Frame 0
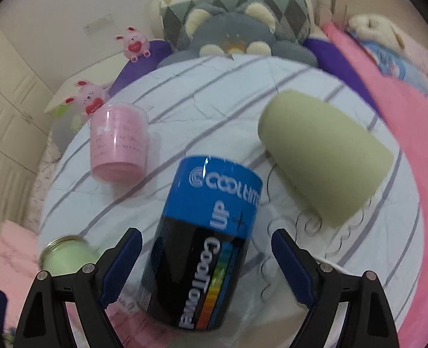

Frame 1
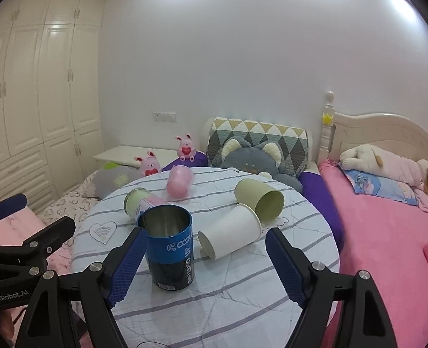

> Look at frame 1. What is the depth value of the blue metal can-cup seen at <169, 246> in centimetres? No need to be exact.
18 centimetres
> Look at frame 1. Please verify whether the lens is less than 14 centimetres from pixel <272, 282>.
no
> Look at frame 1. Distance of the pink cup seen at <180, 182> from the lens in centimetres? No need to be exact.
42 centimetres
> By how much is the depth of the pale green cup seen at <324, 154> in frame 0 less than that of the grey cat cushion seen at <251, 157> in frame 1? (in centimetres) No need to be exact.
90 centimetres
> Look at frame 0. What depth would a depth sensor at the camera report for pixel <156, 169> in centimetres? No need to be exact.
18 centimetres
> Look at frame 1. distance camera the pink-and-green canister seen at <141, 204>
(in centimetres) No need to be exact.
30 centimetres
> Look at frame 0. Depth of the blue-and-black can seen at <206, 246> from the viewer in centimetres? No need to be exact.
9 centimetres
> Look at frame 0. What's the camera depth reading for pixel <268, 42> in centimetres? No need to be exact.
53 centimetres
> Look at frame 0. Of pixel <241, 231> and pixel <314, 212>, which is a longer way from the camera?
pixel <314, 212>
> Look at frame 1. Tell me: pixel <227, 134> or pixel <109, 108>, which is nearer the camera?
pixel <227, 134>
